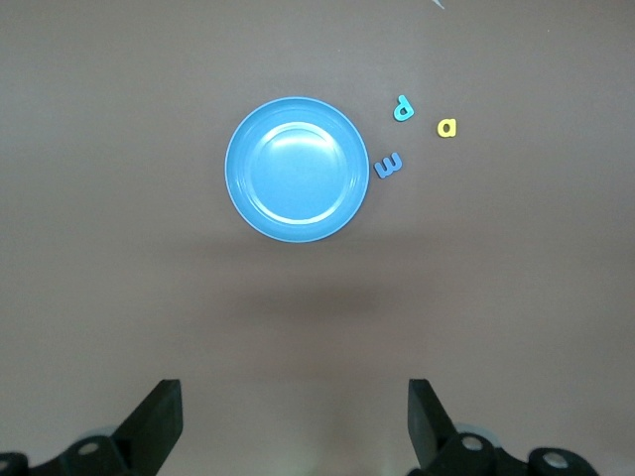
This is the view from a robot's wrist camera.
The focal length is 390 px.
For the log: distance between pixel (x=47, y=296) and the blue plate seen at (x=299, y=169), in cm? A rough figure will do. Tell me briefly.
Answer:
~44 centimeters
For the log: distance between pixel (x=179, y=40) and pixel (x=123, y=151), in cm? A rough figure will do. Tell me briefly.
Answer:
~17 centimeters
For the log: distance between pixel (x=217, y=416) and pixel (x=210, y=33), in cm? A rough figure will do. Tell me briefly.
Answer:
~58 centimeters
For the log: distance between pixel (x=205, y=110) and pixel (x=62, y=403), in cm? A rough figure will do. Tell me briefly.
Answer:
~53 centimeters
